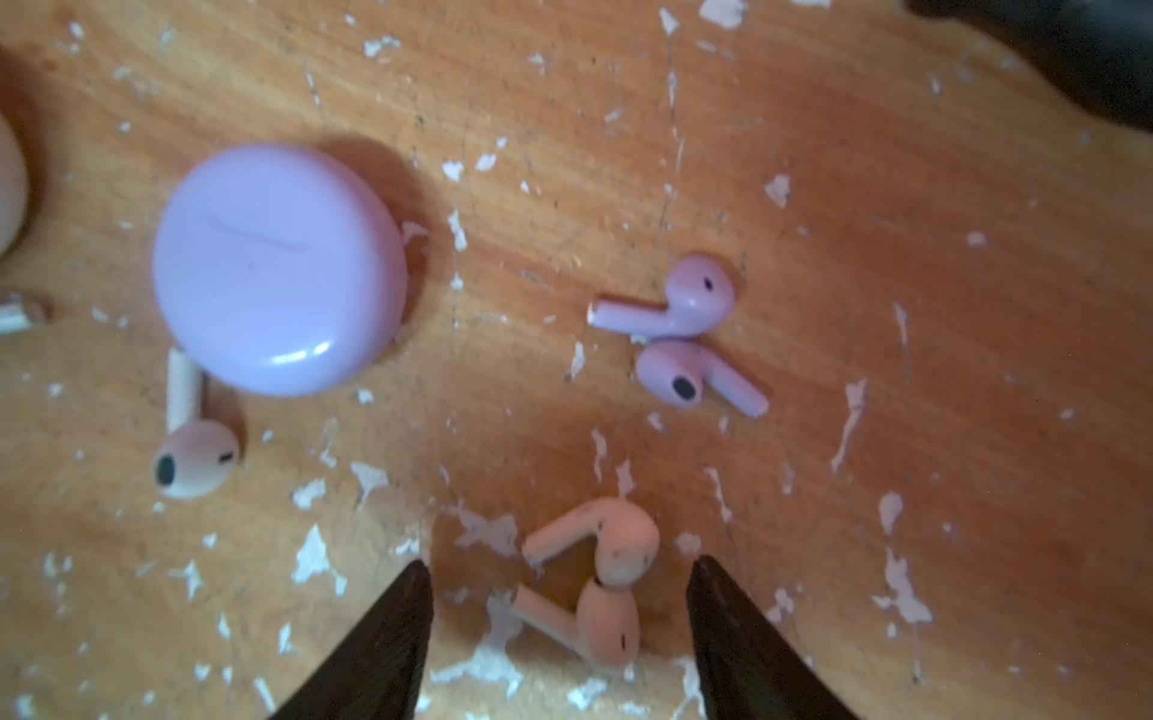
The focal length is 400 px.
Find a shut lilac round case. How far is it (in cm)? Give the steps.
Location: (278, 267)
Edge pixels: (257, 393), (304, 151)
Apparent size = √((304 - 257)² + (393 - 151)²) = 247 px
Real size ≈ 4.7 cm
Distance = focal length · real size / apparent size = 400 · 4.7 / 247 = 7.6 cm
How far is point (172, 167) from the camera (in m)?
0.10
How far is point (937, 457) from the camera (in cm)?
10.1
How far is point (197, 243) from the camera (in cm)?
8.0
